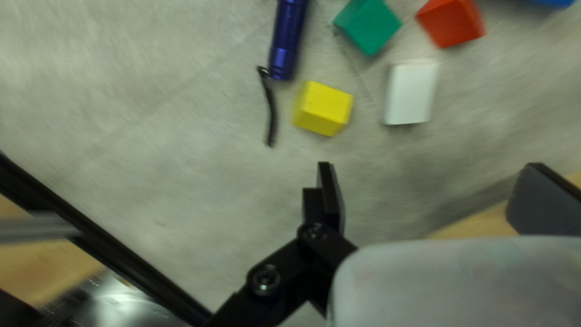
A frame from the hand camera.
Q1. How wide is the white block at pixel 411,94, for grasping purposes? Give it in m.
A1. 0.042 m

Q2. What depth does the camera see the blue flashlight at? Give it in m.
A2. 0.251 m

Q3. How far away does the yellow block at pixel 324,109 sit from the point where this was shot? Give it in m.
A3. 0.268 m

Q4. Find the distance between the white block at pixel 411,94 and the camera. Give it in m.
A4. 0.283 m

